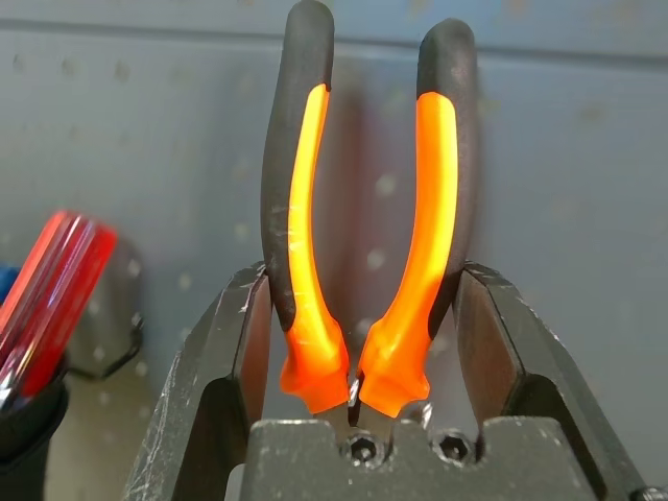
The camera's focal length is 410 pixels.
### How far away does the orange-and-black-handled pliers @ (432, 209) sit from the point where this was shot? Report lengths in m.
Approx. 0.114 meters

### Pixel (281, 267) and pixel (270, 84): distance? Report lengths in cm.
Approx. 6.3 centimeters

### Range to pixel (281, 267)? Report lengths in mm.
Approx. 117 millimeters

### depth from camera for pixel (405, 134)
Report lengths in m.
Approx. 0.129 meters

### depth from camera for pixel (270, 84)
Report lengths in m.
Approx. 0.136 meters

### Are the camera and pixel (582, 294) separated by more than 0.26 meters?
Nope

